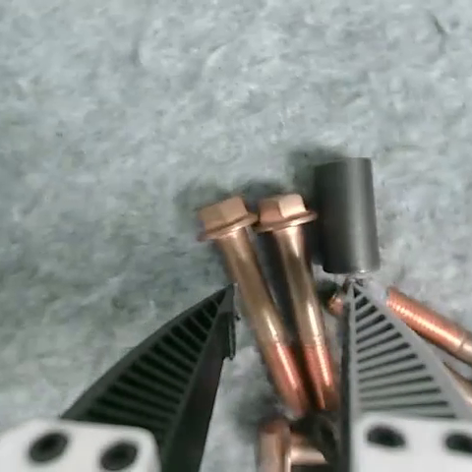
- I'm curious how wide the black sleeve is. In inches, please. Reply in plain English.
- The width across the black sleeve works out to 0.7 inches.
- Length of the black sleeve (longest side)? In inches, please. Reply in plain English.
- The real-world length of the black sleeve comes to approximately 1.3 inches.
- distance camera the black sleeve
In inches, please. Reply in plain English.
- From the viewpoint of this photo, the black sleeve is 5.1 inches away.
